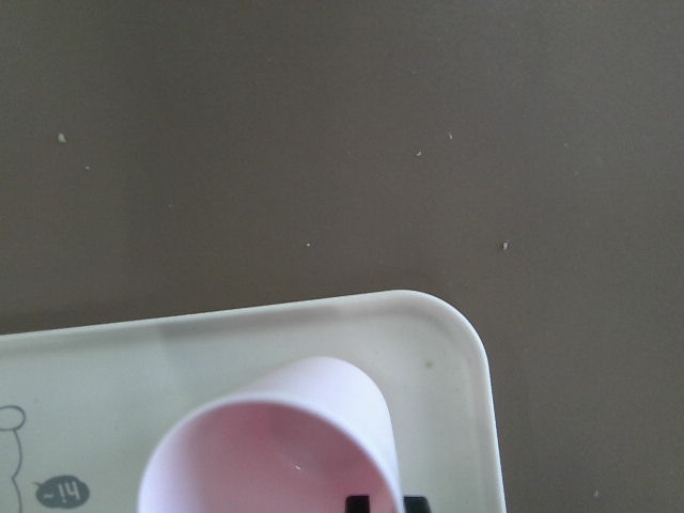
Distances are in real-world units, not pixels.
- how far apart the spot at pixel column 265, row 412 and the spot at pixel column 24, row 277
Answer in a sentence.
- The spot at pixel column 265, row 412 and the spot at pixel column 24, row 277 are 13.6 cm apart.
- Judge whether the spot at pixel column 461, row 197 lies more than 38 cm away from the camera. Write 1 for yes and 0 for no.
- 0
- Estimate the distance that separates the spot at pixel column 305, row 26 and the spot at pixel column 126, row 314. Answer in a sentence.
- The straight-line distance between the spot at pixel column 305, row 26 and the spot at pixel column 126, row 314 is 15.5 cm.
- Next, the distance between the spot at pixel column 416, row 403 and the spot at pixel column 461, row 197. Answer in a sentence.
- The actual distance between the spot at pixel column 416, row 403 and the spot at pixel column 461, row 197 is close to 9.1 cm.
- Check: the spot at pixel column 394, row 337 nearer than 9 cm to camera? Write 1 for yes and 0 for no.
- 0
